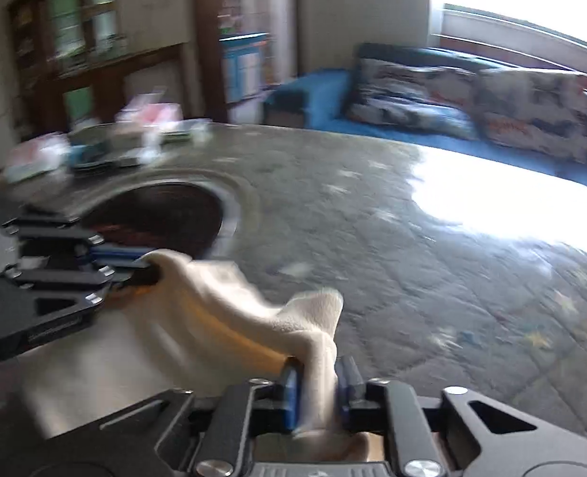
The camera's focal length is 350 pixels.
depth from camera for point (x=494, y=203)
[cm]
It's about 36.2 cm away.
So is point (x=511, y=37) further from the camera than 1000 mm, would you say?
yes
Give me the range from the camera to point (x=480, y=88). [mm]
Around 1505 mm.
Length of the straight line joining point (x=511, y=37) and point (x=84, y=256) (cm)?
Roughly 268.6 cm in a straight line.
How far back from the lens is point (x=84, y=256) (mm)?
Point (x=84, y=256) sits about 213 mm away.
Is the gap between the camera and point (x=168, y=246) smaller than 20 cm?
no
